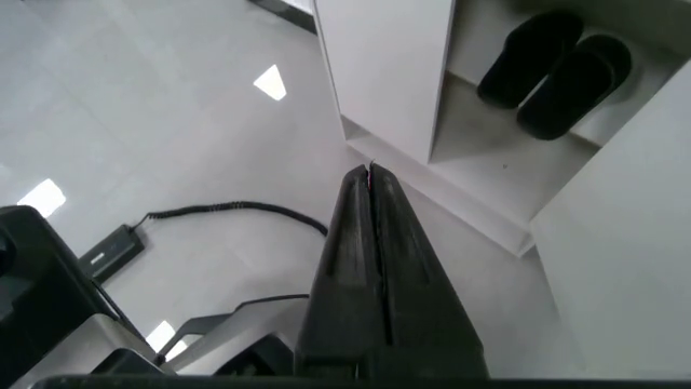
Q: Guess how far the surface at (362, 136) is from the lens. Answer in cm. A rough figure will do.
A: 102 centimetres.
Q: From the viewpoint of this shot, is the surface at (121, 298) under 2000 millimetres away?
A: yes
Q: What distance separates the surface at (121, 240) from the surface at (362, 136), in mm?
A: About 757 millimetres.
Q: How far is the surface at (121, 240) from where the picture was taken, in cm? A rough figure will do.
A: Estimated at 101 centimetres.
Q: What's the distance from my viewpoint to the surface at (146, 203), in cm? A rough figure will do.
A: Close to 109 centimetres.
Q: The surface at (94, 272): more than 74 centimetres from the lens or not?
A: yes
